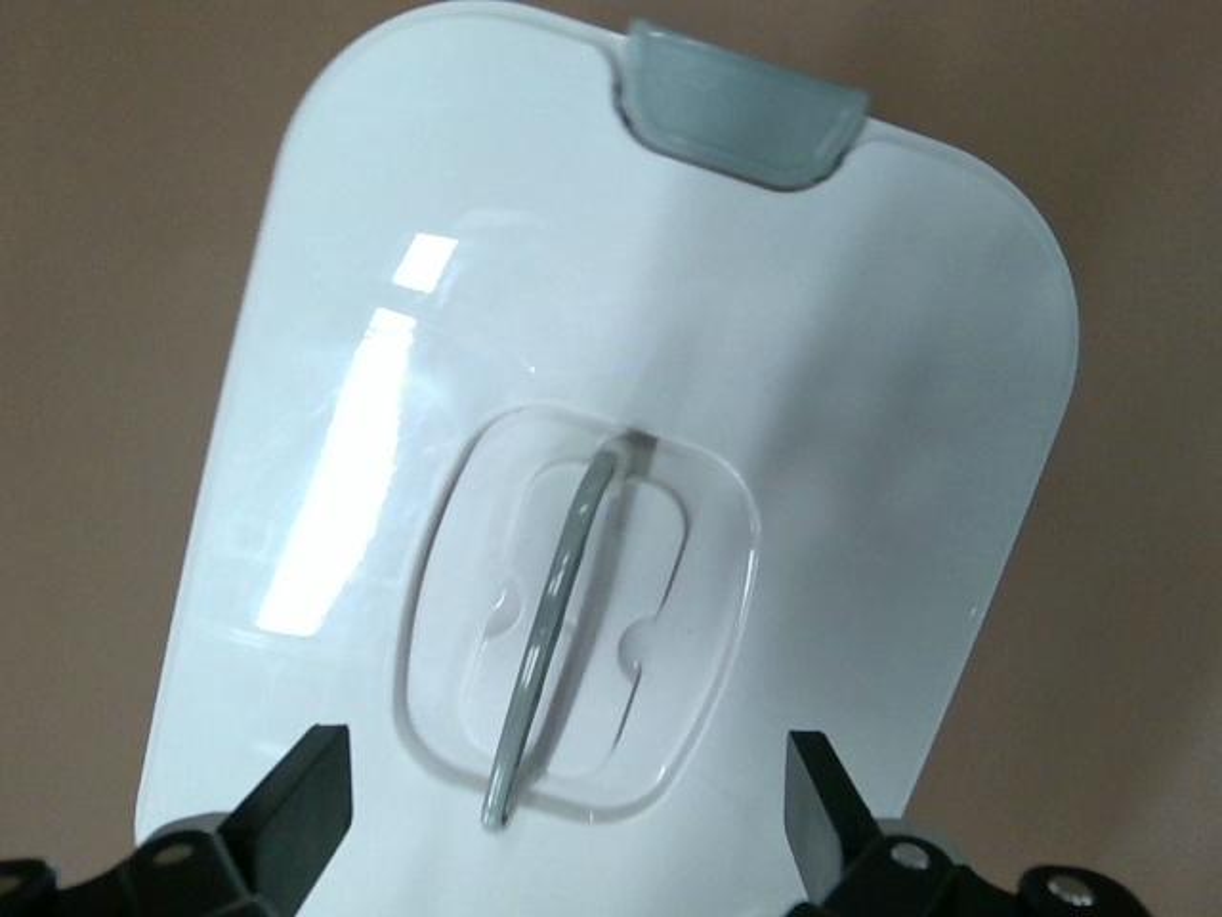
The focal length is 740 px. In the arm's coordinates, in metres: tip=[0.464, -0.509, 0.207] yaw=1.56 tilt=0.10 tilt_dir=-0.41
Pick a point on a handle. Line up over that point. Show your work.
Handle: pixel (569, 549)
Going straight down, the gripper lands at: (594, 615)
Gap right in the picture ≈ -0.006 m
Gap up in the picture ≈ 0.024 m
Picture right, in the arm's axes = (cos(yaw), sin(yaw)) = (cos(1.56), sin(1.56)) = (0.011, 1.000)
Picture up, in the arm's axes = (-sin(yaw), cos(yaw)) = (-1.000, 0.011)
Move = gap right * picture right + gap up * picture up = -0.006 * (0.011, 1.000) + 0.024 * (-1.000, 0.011) = (-0.024, -0.006) m
Goal = tip + move = (0.464, -0.509) + (-0.024, -0.006) = (0.440, -0.515) m
Distance to move = sqrt((-0.024)^2 + (-0.006)^2) = 0.025 m
Lined up to begin with (within 0.02 m)? 0.025 >= 0.02, so no
